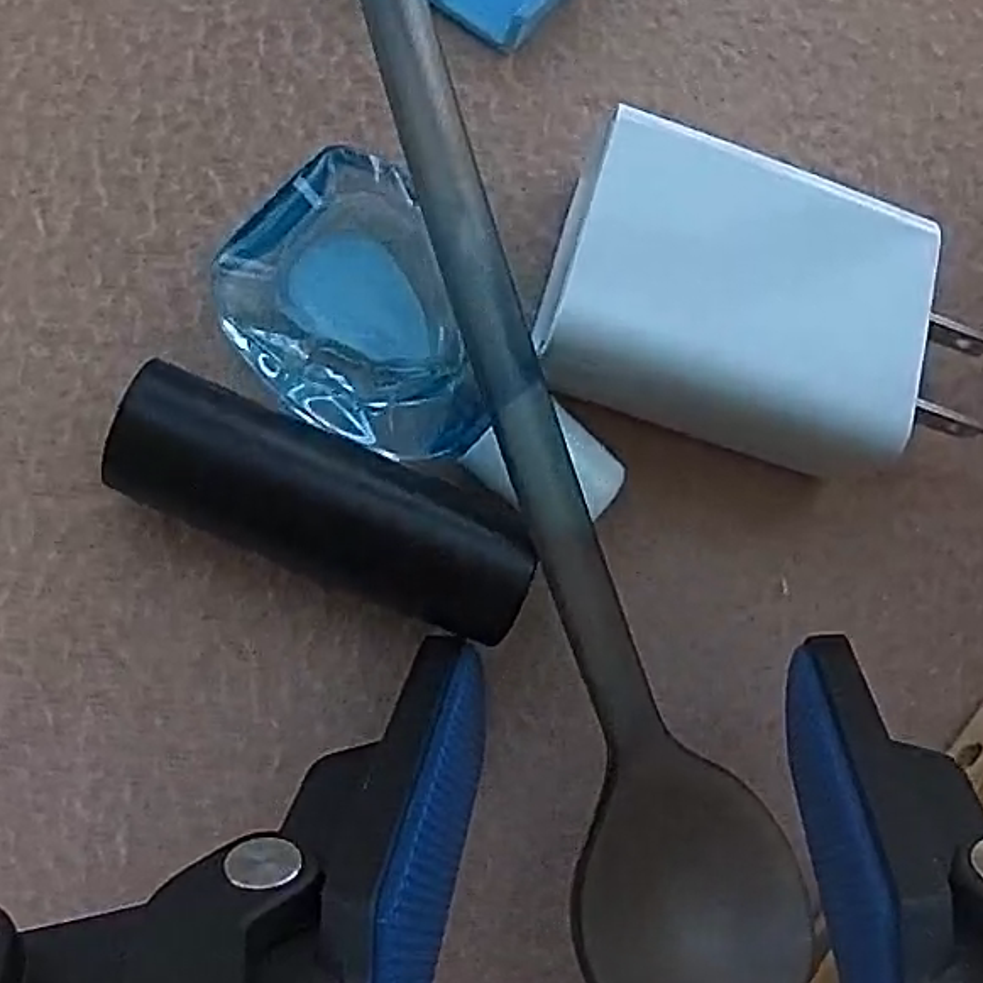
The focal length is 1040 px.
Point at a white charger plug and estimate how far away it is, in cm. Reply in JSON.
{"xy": [726, 298], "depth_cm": 12.0}
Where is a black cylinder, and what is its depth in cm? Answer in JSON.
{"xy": [192, 450], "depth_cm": 10.8}
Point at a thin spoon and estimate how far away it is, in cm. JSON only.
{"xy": [689, 900], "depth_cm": 12.3}
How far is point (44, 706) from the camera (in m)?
0.108
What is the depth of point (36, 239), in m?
0.119
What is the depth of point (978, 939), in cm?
7.1
